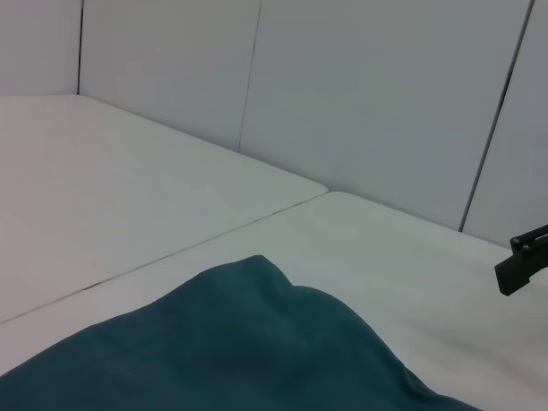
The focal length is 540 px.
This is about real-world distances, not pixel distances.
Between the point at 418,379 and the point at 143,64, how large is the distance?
0.804 metres

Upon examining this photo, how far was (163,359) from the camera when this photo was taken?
14.82 inches

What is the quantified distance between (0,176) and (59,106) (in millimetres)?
387

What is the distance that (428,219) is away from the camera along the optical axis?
0.785 m

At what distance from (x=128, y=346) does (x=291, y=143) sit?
1.821 ft

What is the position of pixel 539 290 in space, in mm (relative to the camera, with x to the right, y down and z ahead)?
(298, 96, 624)

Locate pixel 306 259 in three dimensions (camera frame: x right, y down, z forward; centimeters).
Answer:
(3.5, 5.8, 58.4)

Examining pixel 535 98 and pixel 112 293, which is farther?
pixel 535 98

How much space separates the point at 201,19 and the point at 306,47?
0.681 feet

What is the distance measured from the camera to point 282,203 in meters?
0.735

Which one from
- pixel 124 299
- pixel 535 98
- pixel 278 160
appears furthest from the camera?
pixel 278 160

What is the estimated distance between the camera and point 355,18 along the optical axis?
78.6 centimetres

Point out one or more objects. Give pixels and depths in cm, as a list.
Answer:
- shirt (235, 356): 39.0 cm

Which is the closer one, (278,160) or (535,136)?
(535,136)

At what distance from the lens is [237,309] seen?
426 millimetres

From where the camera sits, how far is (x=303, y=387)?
1.243 ft

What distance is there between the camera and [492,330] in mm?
513

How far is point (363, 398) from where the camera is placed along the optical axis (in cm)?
37.9
